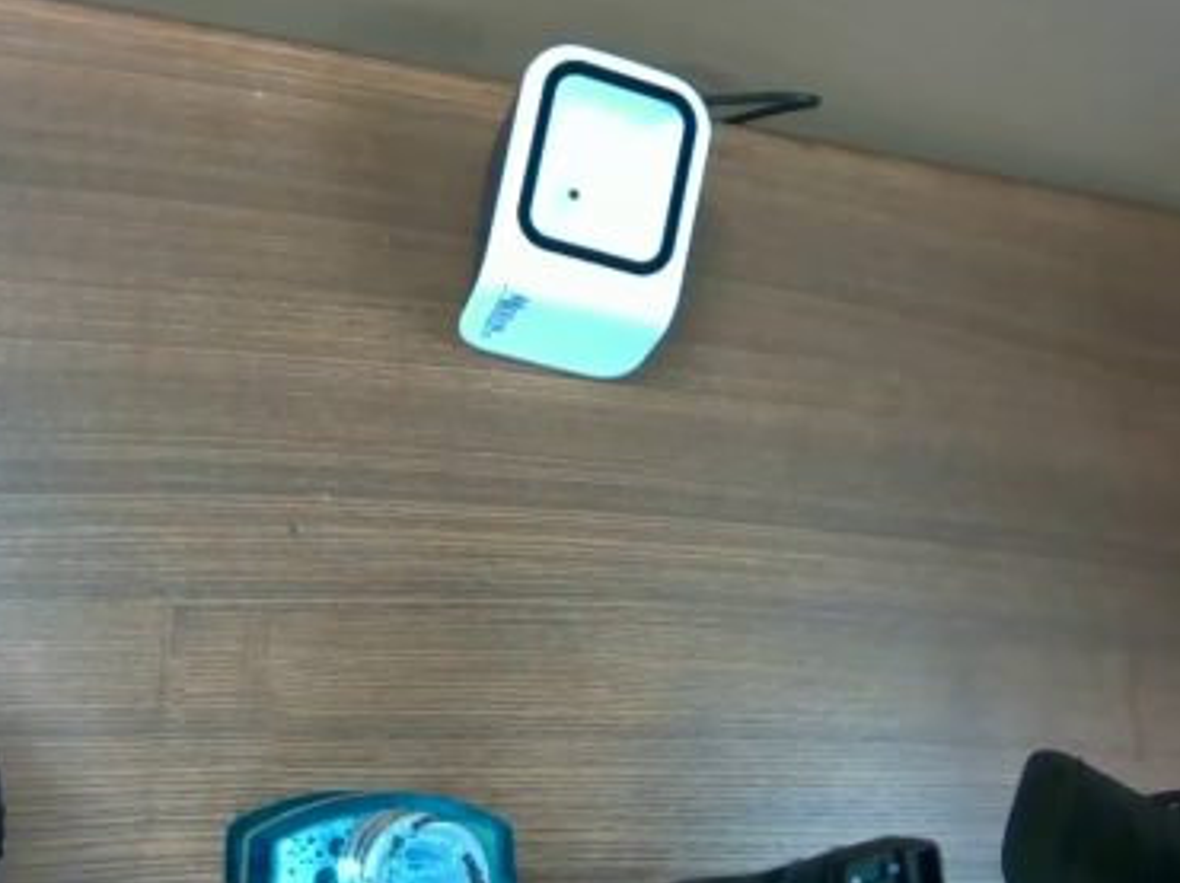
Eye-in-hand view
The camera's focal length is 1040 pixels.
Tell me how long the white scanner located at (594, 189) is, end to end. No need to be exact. 14cm.
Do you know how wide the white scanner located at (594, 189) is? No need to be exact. 9cm.
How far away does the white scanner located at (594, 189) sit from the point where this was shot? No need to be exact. 45cm.
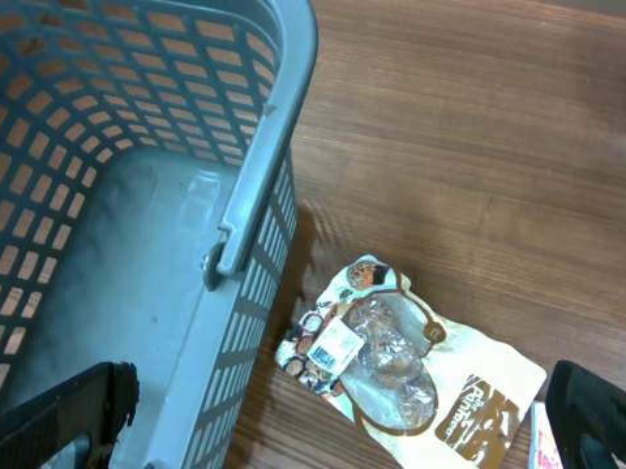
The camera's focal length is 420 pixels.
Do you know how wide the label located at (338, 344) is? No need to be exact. 4cm.
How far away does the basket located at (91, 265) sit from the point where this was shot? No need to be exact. 46cm.
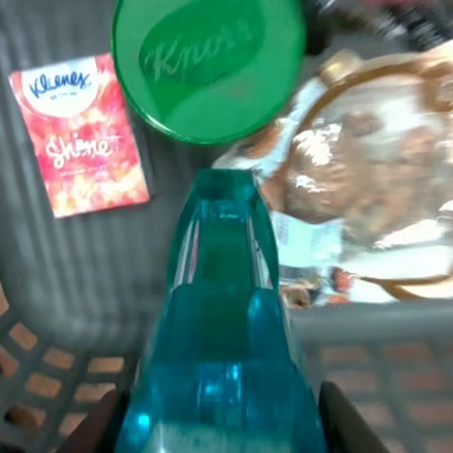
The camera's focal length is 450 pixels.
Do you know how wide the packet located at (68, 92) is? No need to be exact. 5cm.
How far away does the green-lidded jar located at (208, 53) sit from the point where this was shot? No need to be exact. 15cm.
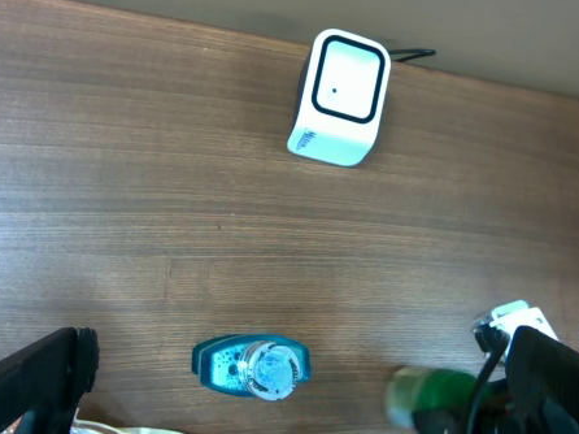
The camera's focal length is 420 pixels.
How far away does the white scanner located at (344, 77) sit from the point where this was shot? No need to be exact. 45cm.
